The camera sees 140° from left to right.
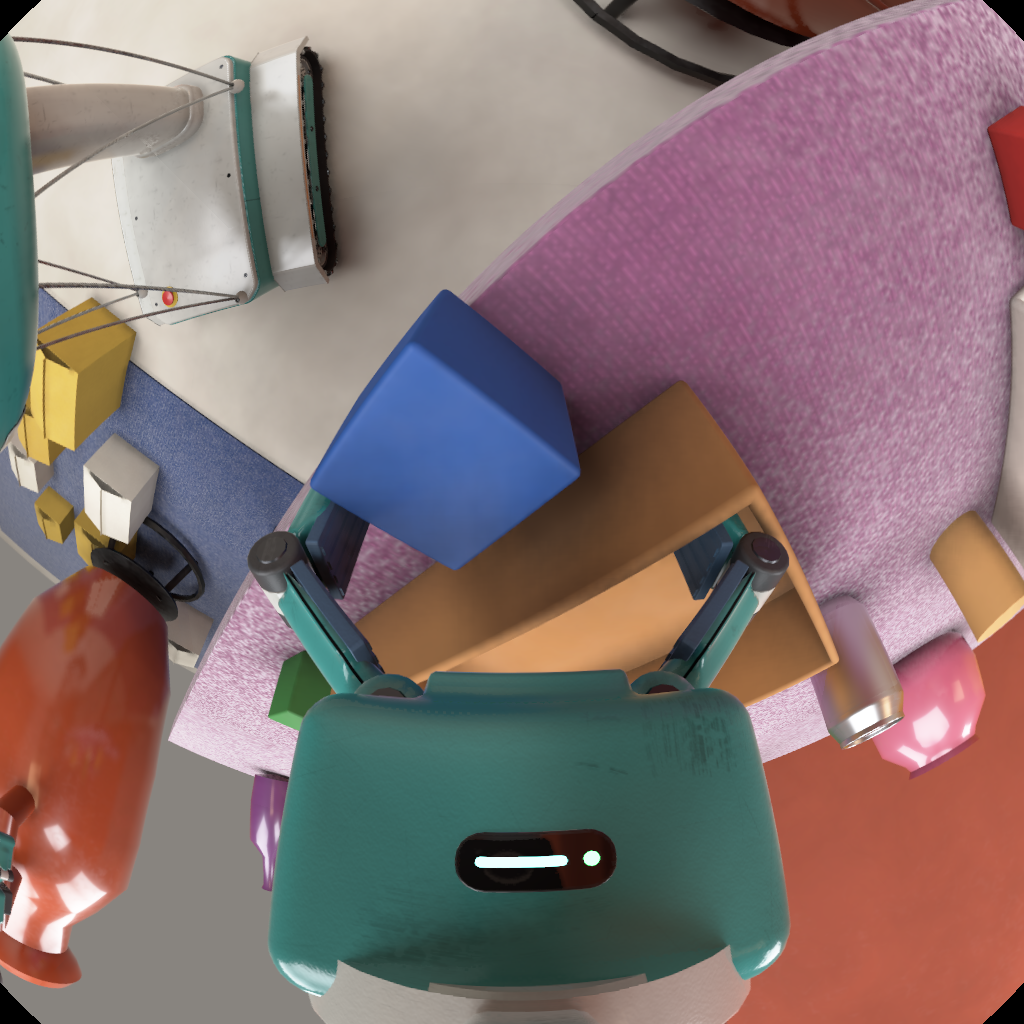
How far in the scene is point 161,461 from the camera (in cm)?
110.9

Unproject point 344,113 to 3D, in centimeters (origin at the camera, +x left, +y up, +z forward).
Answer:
(34.3, 81.7, 53.1)

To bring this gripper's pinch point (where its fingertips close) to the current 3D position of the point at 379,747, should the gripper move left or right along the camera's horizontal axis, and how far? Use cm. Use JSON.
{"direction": "left", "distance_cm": 2.0}

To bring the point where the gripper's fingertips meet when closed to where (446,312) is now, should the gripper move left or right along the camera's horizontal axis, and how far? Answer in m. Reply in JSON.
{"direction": "left", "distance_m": 0.018}

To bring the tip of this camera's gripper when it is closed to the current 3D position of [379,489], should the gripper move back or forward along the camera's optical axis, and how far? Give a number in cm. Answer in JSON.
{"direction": "back", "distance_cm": 3.6}

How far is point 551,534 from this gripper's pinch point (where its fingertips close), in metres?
0.024

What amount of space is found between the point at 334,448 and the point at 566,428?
0.059 m

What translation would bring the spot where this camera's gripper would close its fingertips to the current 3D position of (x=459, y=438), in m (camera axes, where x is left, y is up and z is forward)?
(0.013, 0.002, -0.046)

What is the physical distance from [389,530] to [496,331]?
65 mm

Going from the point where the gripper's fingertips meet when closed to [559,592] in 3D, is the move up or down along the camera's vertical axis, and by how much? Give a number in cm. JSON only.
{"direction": "down", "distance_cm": 3.7}

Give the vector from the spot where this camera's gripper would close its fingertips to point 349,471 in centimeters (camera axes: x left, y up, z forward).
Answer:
(4.1, -0.4, -4.0)

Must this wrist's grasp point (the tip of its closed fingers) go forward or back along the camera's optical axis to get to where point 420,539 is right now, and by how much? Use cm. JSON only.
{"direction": "back", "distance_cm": 2.4}

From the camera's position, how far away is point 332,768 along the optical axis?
45mm

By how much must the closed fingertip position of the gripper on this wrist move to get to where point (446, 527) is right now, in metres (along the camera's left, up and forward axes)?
(0.019, -0.018, -0.027)

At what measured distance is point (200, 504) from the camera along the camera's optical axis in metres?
1.250

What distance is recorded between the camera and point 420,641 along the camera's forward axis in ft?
0.538

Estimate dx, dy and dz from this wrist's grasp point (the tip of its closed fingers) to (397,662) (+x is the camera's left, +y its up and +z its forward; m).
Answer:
(0.051, -0.079, 0.033)

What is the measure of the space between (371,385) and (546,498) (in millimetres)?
52

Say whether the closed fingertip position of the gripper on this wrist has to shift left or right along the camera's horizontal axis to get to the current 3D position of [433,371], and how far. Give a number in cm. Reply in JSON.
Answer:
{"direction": "left", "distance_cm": 1.7}

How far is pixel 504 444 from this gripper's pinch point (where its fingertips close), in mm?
45
